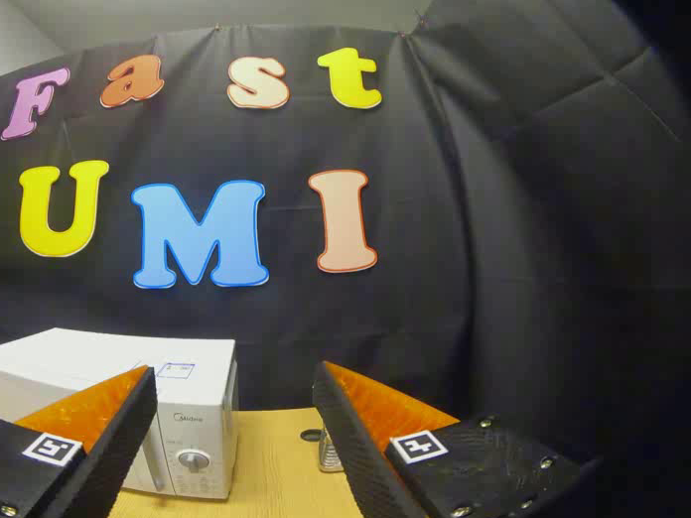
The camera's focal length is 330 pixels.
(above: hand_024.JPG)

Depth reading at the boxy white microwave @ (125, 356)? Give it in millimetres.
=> 400 mm.
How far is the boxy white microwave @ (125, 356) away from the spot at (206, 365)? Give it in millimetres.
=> 139 mm.
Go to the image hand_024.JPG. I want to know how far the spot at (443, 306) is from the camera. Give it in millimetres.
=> 796 mm.
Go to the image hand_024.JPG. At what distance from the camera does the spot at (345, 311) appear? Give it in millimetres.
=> 792 mm.
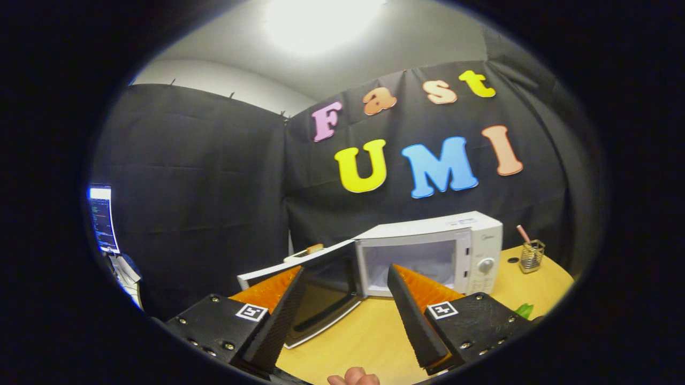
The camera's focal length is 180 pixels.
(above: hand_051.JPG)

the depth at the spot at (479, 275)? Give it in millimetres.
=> 303 mm.
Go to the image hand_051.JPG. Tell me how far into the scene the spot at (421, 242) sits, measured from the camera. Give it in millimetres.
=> 413 mm.
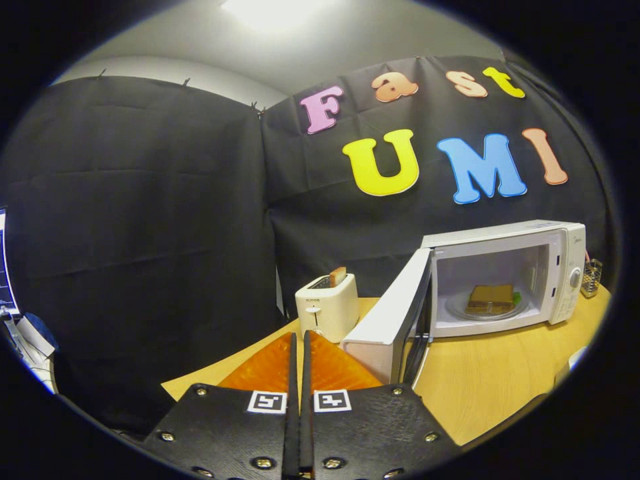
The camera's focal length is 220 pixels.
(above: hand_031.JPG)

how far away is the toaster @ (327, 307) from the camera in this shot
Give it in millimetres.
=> 513 mm.
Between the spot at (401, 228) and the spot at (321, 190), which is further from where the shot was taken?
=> The spot at (321, 190).
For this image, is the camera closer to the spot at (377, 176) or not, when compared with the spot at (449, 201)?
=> No.
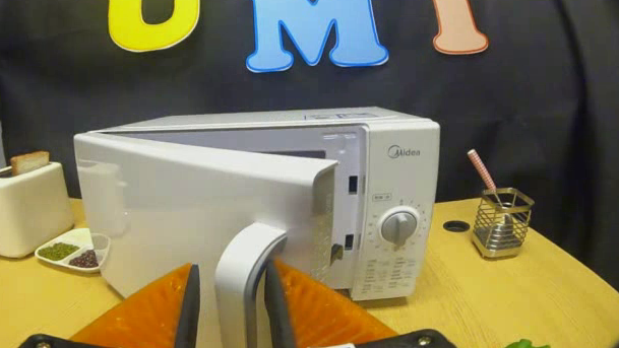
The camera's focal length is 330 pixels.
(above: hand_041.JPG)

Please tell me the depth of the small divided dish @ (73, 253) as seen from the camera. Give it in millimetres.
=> 468 mm.
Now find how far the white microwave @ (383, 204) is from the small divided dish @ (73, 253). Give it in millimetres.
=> 516 mm.
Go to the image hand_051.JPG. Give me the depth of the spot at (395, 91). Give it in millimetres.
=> 867 mm.
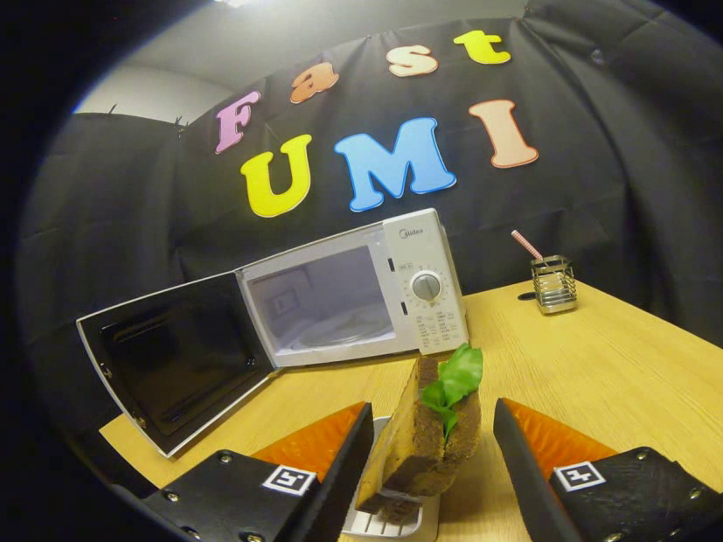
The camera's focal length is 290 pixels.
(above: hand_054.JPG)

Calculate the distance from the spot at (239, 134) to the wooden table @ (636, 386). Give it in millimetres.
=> 1474 mm.
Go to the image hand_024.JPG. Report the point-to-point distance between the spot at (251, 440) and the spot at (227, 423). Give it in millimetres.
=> 268 mm.
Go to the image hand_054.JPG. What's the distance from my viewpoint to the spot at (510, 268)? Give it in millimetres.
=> 755 mm.
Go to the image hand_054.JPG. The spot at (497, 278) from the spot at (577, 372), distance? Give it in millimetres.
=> 553 mm.
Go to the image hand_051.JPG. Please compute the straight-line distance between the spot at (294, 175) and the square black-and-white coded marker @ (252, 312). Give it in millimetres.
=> 1222 mm.
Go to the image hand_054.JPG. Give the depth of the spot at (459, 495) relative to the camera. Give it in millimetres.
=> 147 mm.
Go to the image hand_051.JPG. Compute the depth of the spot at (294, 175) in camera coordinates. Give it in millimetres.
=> 1206 mm.
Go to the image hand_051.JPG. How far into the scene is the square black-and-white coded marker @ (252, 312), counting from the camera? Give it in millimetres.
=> 61 mm.
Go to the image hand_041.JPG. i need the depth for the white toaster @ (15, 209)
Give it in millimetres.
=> 407 mm.
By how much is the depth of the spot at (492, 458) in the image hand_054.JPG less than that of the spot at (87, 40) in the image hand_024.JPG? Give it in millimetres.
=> 1049 mm.
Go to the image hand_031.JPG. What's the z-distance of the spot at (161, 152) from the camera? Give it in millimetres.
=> 643 mm.
